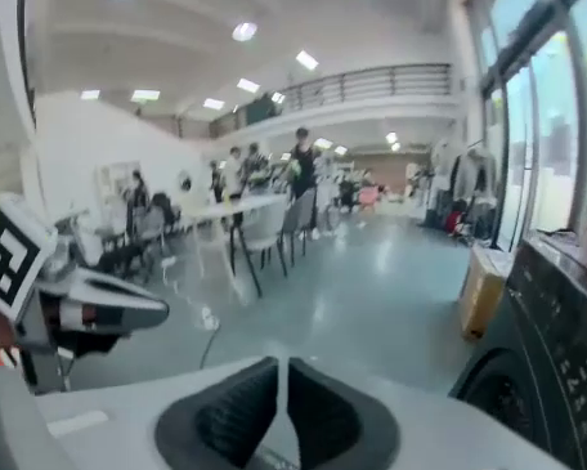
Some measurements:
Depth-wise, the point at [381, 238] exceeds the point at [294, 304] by 4.7 feet.
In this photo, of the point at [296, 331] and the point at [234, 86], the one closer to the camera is the point at [296, 331].
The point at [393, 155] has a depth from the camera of 14.6 feet.
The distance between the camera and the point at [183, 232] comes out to 12.9 feet.
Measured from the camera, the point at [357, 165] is 15.7 feet away.
